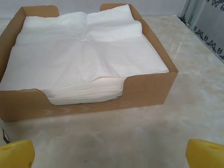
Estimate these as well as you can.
How far apart are the cardboard tray at (149, 90) and point (148, 40) in real space, point to point, in millimeters? Reply in plain English.
Close to 94 mm.

What is the depth value of point (148, 40), in millimeters? Reply in plain English.
Around 241 mm.

Quick sanity check: point (173, 8) more than 300 mm out from the camera?
yep

Please report the distance between the lens and the cardboard tray at (149, 90). Answer in millimeters. Reply in plain English.
It's roughly 184 mm from the lens.

distance from camera to point (23, 22), in millimeters? Reply in plain English.
Roughly 272 mm from the viewpoint.

What's the camera's distance to the table at (204, 90), in millimeters? Reply in plain English.
About 231 mm from the camera.

